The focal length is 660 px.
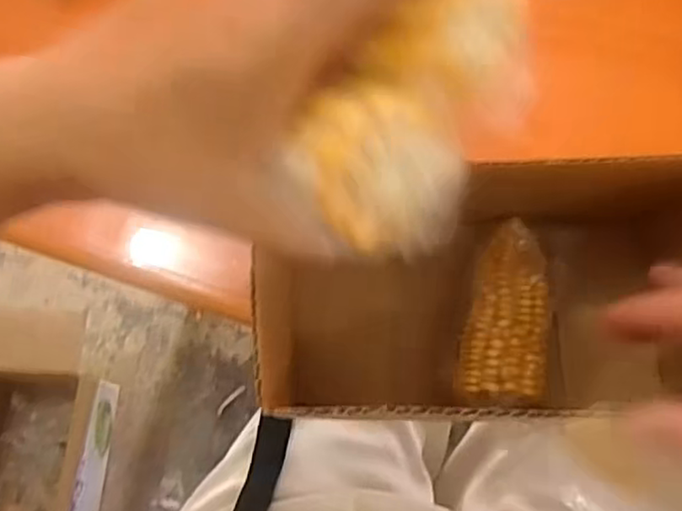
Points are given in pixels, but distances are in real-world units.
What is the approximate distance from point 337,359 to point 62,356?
0.699 metres

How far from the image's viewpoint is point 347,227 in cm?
18.8

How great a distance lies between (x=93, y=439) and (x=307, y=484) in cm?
59.4

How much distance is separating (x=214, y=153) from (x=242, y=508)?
36.4 centimetres

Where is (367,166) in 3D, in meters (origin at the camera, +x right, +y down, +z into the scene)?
(0.007, -0.025, 0.184)

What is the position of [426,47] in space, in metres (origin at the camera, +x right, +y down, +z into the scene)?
(0.023, -0.057, 0.178)

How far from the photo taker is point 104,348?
1080 millimetres

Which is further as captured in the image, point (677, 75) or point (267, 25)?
point (677, 75)

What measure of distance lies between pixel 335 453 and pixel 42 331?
0.605 m

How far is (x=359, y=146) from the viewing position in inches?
7.13

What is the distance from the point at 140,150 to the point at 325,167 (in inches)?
2.18

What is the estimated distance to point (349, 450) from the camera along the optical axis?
52.0 centimetres

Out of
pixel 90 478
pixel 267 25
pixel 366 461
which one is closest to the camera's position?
pixel 267 25

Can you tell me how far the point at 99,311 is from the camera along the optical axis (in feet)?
3.605

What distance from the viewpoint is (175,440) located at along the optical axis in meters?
1.066

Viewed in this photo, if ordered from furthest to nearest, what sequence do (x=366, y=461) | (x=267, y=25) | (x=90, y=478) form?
(x=90, y=478), (x=366, y=461), (x=267, y=25)

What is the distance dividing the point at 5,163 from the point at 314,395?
24.1 cm

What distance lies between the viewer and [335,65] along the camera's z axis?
0.604 feet

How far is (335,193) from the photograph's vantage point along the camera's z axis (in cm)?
18.4

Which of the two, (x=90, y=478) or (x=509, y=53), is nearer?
(x=509, y=53)

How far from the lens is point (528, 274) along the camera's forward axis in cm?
36.3

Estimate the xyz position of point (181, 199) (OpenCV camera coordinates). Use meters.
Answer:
(-0.049, -0.017, 0.196)
